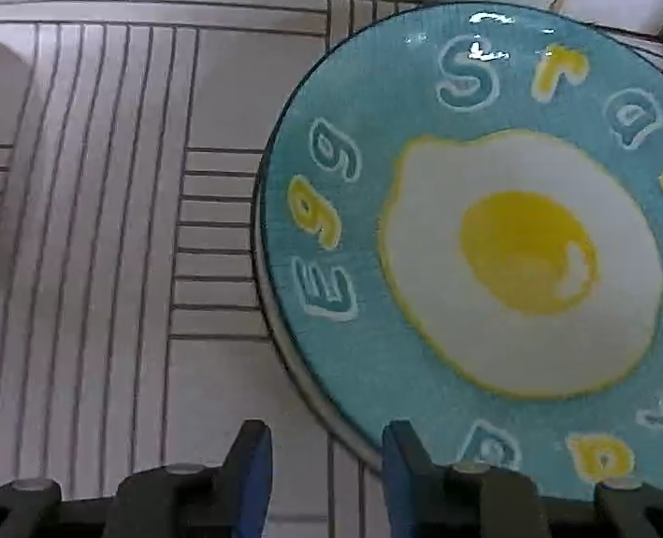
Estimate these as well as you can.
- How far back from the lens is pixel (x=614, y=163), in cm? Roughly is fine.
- Pixel (x=614, y=163) sits about 27 cm away.
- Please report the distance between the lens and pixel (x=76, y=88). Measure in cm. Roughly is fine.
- 27 cm, roughly.
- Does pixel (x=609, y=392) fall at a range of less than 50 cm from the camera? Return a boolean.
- True
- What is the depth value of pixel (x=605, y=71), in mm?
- Depth: 268 mm.
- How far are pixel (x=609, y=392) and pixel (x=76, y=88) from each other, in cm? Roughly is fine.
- They're about 24 cm apart.
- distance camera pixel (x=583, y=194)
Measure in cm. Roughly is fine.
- Pixel (x=583, y=194) sits about 26 cm away.
